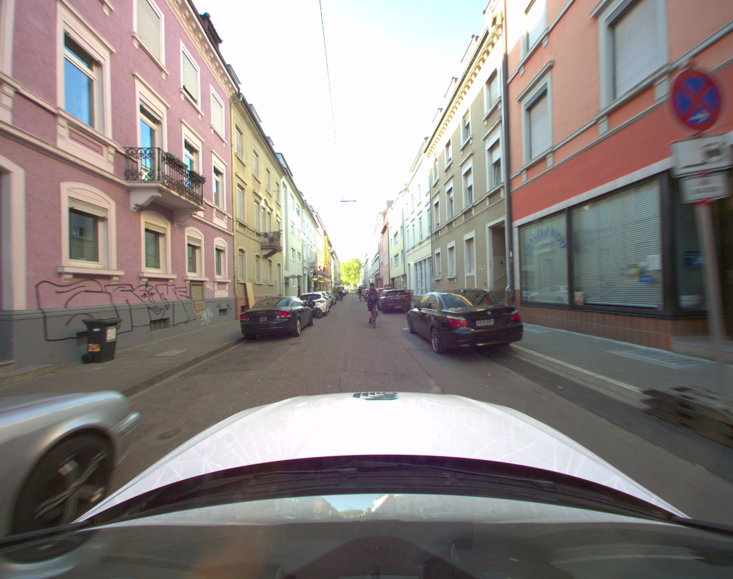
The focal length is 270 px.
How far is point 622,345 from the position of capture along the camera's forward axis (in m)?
5.69

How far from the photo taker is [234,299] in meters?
13.9

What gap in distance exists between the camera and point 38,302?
5.22 meters

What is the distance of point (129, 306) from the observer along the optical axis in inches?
287

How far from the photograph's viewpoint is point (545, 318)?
8.45m

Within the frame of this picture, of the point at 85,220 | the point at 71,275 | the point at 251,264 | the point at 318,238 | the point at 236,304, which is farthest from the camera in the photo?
the point at 318,238

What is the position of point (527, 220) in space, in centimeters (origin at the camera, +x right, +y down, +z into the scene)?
(519, -221, 915)

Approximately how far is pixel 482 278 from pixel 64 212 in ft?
43.5

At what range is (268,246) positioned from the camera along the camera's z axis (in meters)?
18.3

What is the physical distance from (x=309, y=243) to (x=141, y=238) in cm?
3228

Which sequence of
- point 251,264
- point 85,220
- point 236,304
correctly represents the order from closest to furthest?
point 85,220, point 236,304, point 251,264

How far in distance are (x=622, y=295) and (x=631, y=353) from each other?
5.45 feet

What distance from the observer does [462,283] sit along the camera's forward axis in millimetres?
14745

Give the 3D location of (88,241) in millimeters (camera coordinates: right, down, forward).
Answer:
(-7096, -1157, 6885)

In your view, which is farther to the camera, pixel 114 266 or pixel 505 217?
pixel 505 217

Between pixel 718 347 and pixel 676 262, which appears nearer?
pixel 718 347

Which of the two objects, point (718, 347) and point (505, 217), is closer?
point (718, 347)

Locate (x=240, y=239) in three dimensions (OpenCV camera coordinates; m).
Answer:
(-7.06, -2.57, 14.74)

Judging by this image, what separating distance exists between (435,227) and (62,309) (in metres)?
18.0

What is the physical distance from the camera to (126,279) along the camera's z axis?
24.0 feet

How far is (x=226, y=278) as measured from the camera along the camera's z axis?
1318cm

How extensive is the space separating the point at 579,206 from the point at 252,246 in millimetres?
15883

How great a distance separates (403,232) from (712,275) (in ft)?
82.4
